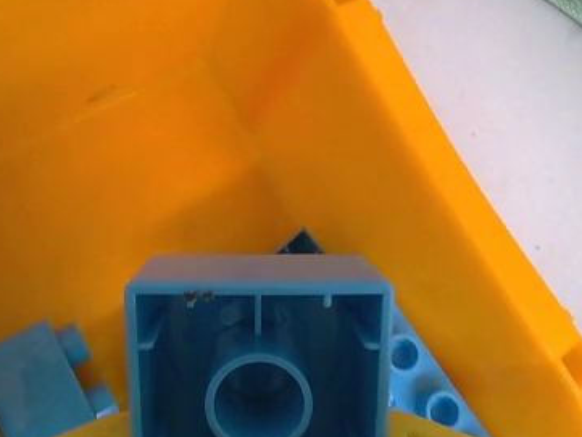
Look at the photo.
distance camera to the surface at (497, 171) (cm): 22
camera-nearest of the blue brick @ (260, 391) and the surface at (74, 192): blue brick @ (260, 391)
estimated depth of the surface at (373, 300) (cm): 8
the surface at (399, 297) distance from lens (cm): 16
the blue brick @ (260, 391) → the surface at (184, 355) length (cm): 1
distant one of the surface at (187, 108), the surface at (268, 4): surface at (187, 108)
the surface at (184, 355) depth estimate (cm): 9
